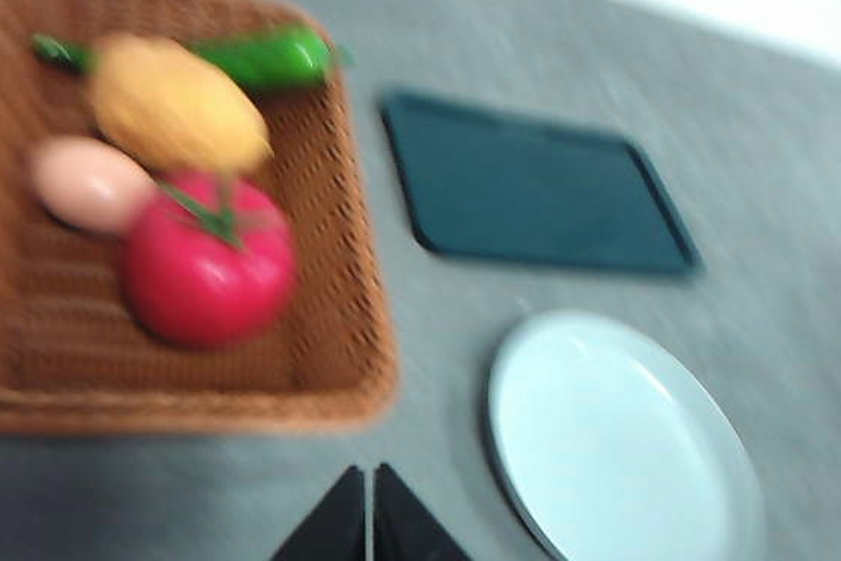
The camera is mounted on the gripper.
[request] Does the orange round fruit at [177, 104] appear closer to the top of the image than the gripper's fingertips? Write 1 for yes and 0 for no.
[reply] 1
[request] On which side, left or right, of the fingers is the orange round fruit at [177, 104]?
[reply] left
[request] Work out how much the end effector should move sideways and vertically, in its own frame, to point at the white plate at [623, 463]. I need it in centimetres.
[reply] right: 15.4, then down: 15.8
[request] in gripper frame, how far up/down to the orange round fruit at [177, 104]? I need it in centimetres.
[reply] up: 5.2
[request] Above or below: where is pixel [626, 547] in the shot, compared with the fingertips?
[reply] below
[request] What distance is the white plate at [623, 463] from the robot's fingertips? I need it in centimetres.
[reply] 33.9
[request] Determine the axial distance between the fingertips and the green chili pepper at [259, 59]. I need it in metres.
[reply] 0.321
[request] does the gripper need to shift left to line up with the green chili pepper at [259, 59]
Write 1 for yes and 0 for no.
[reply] 1
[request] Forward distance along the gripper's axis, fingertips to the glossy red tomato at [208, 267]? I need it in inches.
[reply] 6.7
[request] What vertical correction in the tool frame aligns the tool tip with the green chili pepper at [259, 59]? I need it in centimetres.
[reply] up: 7.3
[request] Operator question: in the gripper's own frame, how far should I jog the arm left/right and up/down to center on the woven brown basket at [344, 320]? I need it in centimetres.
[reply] left: 1.4, then down: 4.7
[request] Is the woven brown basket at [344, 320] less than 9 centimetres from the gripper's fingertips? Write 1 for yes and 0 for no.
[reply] 0
